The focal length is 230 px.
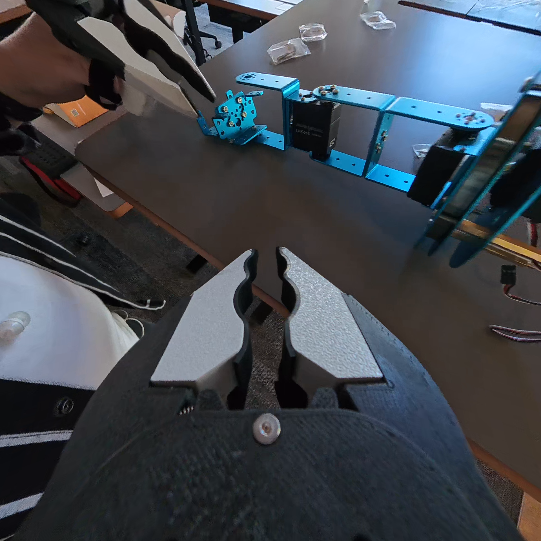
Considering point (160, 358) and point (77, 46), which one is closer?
point (160, 358)

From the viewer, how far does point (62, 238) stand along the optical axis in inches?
58.84

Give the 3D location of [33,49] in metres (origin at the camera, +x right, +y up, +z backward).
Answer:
(-0.224, 0.208, -0.214)

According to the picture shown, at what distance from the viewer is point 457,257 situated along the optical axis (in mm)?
155

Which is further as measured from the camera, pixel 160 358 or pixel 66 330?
pixel 66 330

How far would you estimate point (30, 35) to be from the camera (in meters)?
0.207

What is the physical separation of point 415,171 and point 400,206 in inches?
2.13

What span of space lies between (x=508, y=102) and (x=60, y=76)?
0.514m

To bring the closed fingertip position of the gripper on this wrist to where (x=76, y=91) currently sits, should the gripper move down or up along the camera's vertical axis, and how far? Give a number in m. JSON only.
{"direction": "up", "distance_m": 0.181}

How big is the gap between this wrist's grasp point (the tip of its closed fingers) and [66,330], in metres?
0.186

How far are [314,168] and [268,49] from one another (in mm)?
269

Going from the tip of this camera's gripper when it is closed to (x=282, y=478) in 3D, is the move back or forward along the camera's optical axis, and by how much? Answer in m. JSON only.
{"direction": "back", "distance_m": 0.110}

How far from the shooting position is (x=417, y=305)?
0.592 feet

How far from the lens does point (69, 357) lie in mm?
183

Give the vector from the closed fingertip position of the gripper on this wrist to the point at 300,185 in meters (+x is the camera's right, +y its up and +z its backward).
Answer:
(0.033, 0.076, -0.085)

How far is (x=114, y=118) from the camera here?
87.4 cm

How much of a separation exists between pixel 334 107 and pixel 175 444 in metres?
0.237

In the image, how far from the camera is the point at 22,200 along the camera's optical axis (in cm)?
103.3

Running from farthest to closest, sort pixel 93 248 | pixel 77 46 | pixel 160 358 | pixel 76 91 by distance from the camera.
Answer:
1. pixel 93 248
2. pixel 76 91
3. pixel 77 46
4. pixel 160 358

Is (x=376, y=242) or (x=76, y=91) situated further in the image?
(x=76, y=91)

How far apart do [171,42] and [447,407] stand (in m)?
0.331

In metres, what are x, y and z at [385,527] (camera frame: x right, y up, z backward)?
(0.019, -0.043, -0.038)

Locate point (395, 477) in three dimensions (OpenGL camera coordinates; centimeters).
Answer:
(2.4, -3.9, -4.3)

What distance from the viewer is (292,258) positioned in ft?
0.395

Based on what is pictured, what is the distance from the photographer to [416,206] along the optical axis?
0.725 feet

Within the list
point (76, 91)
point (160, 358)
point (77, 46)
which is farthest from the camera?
point (76, 91)

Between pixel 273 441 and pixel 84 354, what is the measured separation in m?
0.222
